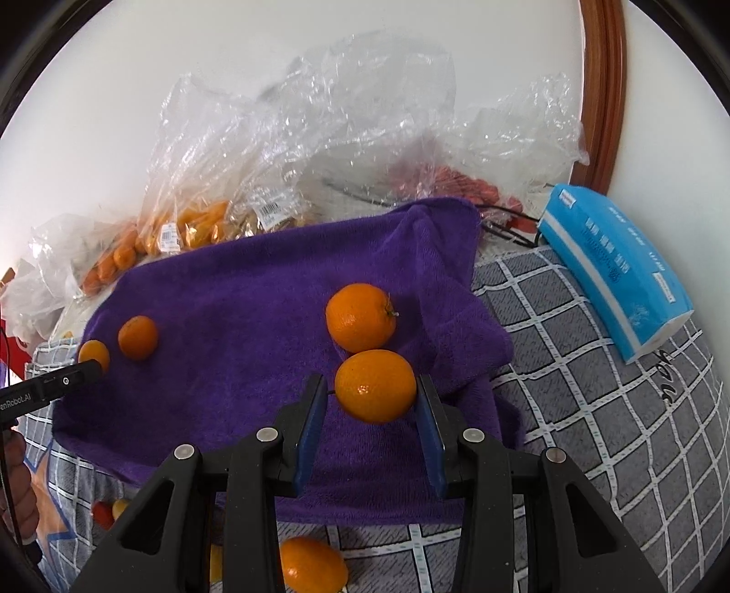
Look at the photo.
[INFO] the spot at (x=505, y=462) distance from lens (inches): 2.4
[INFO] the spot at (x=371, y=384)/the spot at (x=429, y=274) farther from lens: spot at (x=429, y=274)
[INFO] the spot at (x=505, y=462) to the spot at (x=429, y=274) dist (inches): 5.4
